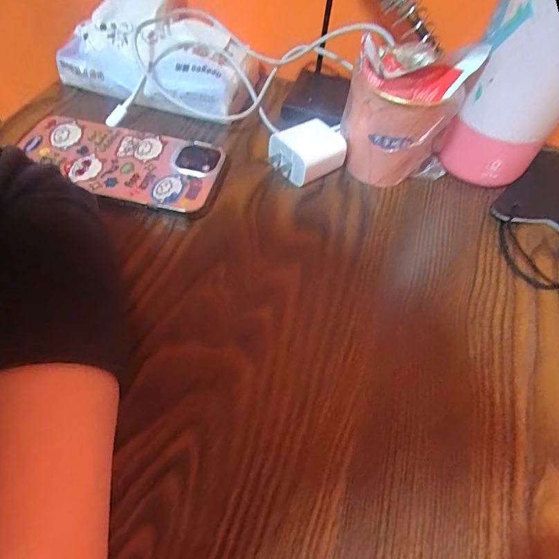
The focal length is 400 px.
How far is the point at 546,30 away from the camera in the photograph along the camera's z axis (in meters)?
0.229

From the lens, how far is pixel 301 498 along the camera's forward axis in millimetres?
183

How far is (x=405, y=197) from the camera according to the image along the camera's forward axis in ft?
0.987

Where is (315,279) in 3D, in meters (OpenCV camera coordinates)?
(0.022, 0.000, 0.250)

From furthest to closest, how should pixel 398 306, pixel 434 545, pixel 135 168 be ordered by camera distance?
pixel 135 168 > pixel 398 306 > pixel 434 545

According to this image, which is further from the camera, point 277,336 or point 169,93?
point 169,93

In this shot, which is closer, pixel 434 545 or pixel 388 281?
pixel 434 545

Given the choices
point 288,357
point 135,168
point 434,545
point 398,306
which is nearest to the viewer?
point 434,545

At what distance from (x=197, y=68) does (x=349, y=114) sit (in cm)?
11.4

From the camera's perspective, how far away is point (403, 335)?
0.233 meters

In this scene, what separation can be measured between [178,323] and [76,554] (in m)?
0.115

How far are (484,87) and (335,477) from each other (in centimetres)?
25.2

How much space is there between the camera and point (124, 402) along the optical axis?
7.78 inches

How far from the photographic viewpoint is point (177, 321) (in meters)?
0.228

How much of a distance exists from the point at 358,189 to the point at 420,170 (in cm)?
5.3

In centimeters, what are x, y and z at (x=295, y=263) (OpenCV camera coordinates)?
(1.0, -1.0, 25.5)

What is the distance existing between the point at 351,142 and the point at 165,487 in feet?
0.789

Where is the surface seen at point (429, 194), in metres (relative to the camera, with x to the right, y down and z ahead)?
(0.113, -0.065, 0.305)

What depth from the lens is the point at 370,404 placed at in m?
0.208

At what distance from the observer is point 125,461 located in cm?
18.5

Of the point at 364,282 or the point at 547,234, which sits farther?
the point at 547,234

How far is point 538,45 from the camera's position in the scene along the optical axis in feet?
0.765

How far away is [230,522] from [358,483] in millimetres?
60
